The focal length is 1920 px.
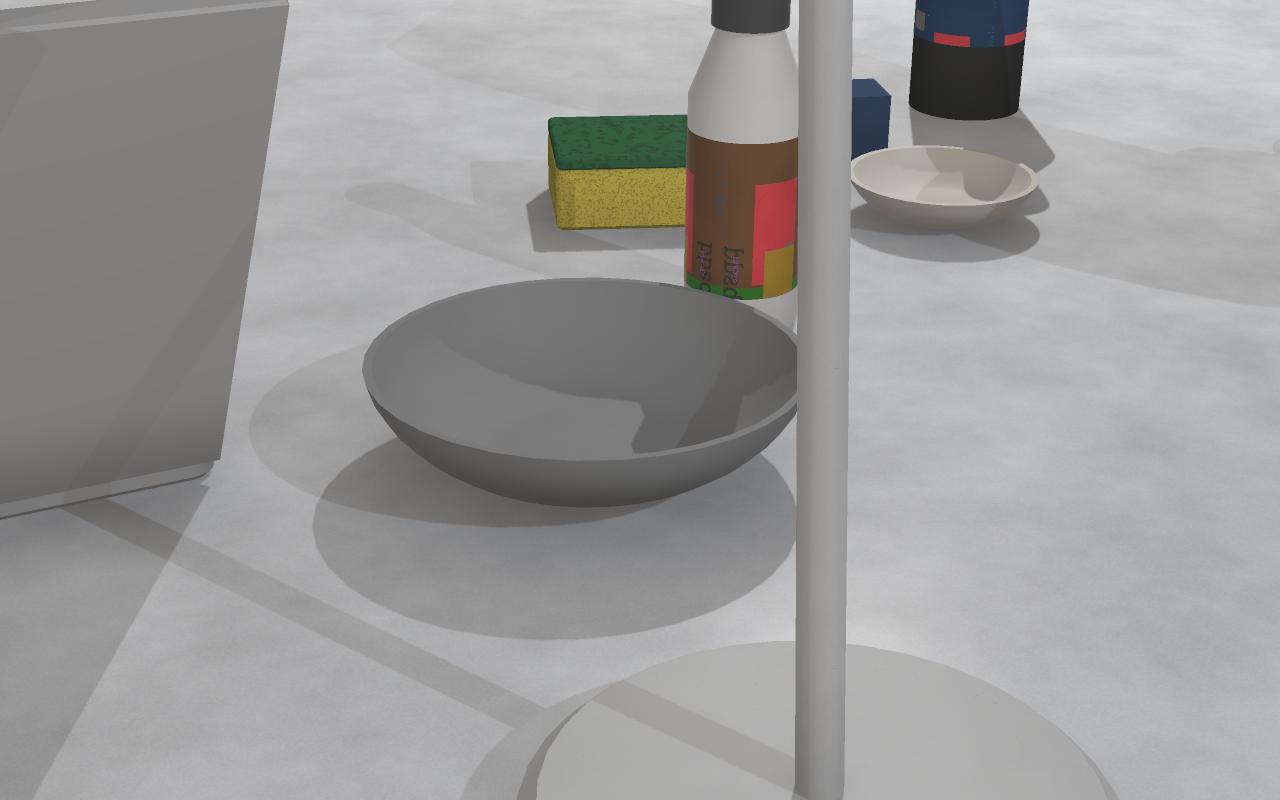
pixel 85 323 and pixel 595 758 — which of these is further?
pixel 85 323

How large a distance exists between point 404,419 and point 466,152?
0.390 m

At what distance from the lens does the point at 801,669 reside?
0.454 meters

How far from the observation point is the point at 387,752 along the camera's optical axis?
0.505 metres

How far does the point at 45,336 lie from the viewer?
550 mm

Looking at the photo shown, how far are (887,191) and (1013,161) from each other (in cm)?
6.0

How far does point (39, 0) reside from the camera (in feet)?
4.109

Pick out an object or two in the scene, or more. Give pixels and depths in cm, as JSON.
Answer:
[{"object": "bottle", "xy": [744, 160], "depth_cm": 73.1}]

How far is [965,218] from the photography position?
2.793ft

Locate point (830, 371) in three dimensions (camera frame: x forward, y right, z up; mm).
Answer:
(436, 43, 6)

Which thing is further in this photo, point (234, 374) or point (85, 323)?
point (234, 374)

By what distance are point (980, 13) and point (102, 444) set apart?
22.52 inches

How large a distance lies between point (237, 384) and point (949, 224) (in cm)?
32.9

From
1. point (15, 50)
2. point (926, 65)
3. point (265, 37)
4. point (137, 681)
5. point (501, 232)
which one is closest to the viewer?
point (15, 50)

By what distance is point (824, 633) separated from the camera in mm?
449

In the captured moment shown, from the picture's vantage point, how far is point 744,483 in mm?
646

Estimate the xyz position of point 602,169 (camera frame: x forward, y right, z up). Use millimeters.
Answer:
(858, -17, 103)

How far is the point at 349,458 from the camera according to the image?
66.0 cm
